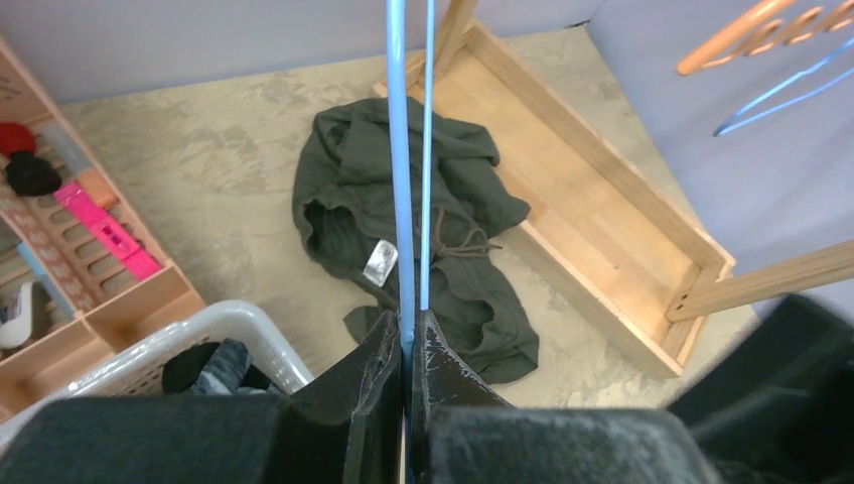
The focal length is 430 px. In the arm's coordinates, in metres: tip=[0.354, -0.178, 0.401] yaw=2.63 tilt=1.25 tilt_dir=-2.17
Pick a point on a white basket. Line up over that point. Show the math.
White basket: pixel (236, 320)
Going straight down, the gripper lands at: (332, 396)
Gap right in the image ≈ -0.099 m
Gap up in the image ≈ 0.057 m
Image right, in the arm's axes = (cos(yaw), sin(yaw)) = (cos(2.63), sin(2.63)) = (-0.872, 0.490)
Image up, in the arm's axes = (-sin(yaw), cos(yaw)) = (-0.490, -0.872)
Move = gap right · image right + gap up · image up = -0.099 · (-0.872, 0.490) + 0.057 · (-0.490, -0.872) = (0.058, -0.098) m
Goal = tip + move = (0.354, -0.178) + (0.058, -0.098) = (0.412, -0.276) m
Length of the move = √(0.058² + (-0.098)²) = 0.114 m
Lined up before moving (within 0.02 m)? 0.114 ≥ 0.02, so no
